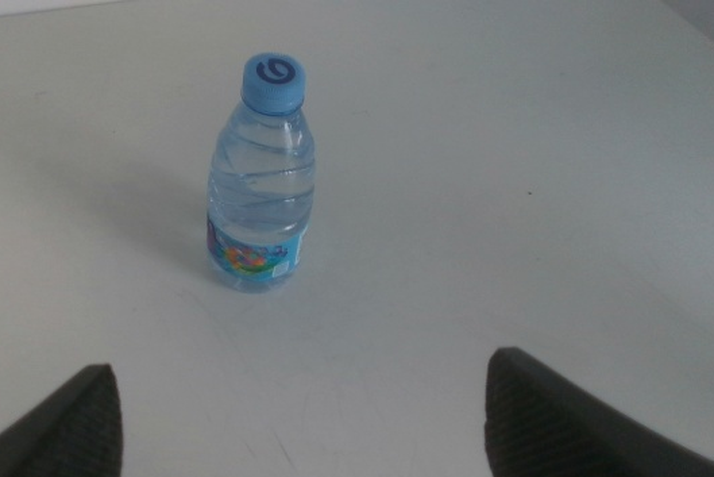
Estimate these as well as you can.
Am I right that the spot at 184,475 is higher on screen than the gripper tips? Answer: No.
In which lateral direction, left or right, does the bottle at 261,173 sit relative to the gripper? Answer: Left, as far as I can tell.
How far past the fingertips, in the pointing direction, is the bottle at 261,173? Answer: Roughly 0.212m ahead of the tips.
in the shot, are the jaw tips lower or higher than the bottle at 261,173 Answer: The jaw tips are lower in the shot.
